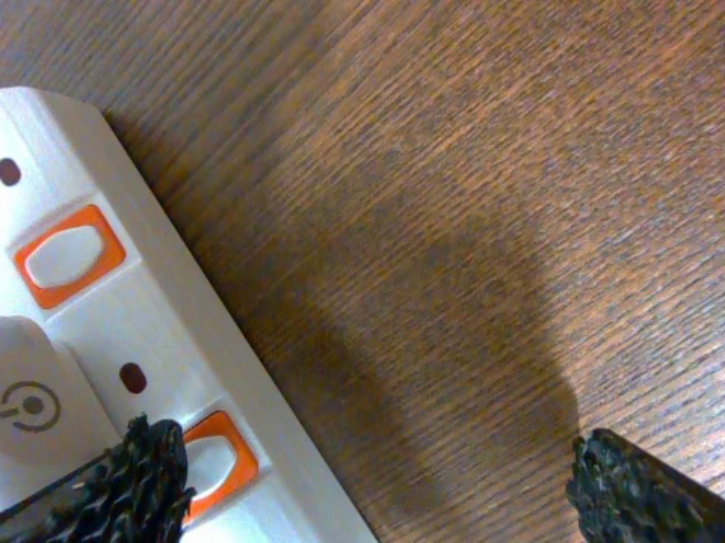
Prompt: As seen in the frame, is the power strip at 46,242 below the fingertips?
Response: No.

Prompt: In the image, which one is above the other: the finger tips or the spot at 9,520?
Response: The finger tips.

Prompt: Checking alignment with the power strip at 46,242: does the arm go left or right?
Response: Left.

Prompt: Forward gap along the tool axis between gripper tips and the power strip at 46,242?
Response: 1.0in.

